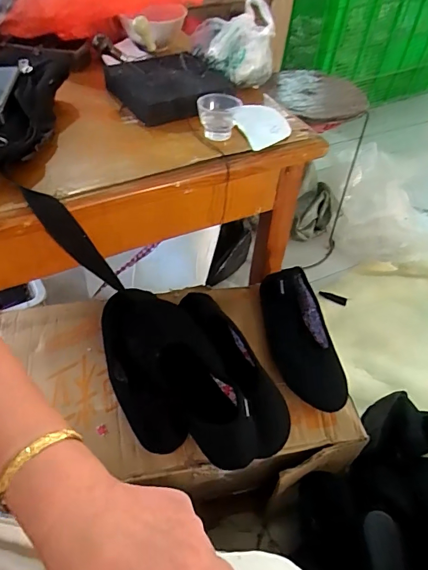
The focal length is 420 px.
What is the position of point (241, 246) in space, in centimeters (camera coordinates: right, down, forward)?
(7.2, -10.1, 110.2)

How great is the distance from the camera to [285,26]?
120.3 centimetres

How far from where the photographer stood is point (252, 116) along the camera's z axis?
576mm

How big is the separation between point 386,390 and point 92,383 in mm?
651

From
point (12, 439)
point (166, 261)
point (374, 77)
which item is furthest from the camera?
point (374, 77)

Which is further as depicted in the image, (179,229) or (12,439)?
(179,229)

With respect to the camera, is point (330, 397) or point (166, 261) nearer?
point (330, 397)

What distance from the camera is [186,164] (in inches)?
20.13

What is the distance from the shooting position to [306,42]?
1.794m

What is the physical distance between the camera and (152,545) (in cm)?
24.1

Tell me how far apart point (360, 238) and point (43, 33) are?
3.068 feet

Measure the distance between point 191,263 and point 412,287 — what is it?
0.607m

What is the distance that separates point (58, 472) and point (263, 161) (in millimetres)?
438

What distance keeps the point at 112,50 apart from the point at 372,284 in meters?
0.882

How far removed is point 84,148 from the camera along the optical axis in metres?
0.543

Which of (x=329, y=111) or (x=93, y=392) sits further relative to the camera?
(x=329, y=111)

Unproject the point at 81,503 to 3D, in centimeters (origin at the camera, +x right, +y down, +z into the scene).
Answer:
(-7.7, 12.7, 24.4)

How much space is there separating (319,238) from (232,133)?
77.7cm

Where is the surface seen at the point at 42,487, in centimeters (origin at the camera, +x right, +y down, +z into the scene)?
(-10.1, 11.9, 24.8)

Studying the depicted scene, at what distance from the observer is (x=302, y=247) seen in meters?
1.278

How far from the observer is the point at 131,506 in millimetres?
256

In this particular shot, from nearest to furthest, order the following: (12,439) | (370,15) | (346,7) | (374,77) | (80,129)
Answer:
(12,439) < (80,129) < (346,7) < (370,15) < (374,77)

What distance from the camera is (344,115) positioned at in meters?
0.937
